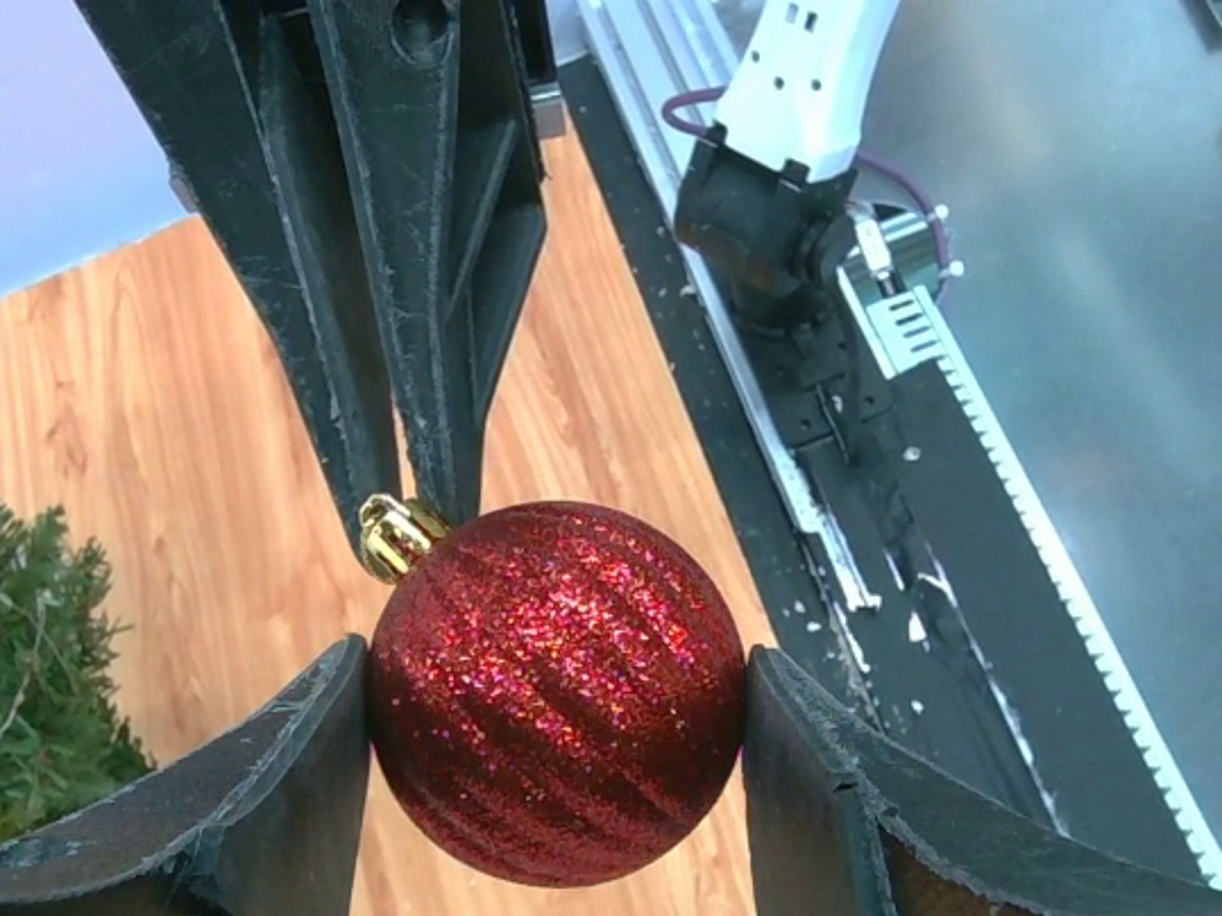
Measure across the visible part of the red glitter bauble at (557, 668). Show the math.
True span ≈ 5.5 cm
Opposite edges: (557, 502), (557, 885)
Span in pixels = 885 - 502 = 383 px
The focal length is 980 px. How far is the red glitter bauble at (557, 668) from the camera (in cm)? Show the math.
Distance from the camera = focal length · true span / span in pixels = 980 · 5.5 / 383 = 14.1 cm
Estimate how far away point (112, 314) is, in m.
0.751
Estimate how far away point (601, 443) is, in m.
0.628
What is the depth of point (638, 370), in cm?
63.8
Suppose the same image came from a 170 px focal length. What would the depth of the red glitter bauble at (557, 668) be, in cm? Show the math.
Distance from the camera = focal length · true span / span in pixels = 170 · 5.5 / 383 = 2.4 cm
